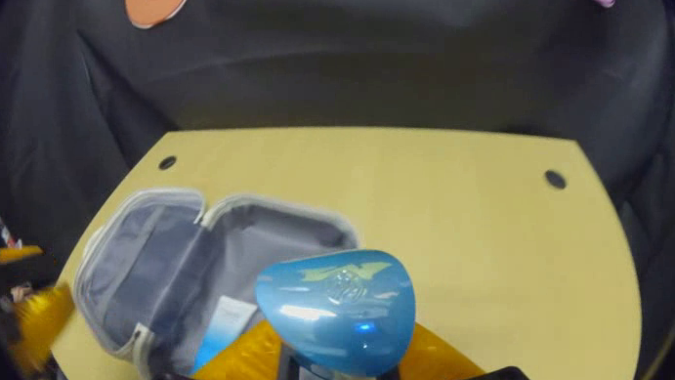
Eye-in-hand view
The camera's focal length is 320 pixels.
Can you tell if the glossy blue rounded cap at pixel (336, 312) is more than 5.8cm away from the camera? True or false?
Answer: true
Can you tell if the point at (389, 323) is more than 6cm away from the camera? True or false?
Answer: true
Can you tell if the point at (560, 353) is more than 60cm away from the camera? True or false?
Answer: false
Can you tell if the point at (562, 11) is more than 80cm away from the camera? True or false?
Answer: false
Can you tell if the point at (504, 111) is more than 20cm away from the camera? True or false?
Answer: true
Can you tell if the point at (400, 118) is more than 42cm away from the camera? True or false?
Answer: true
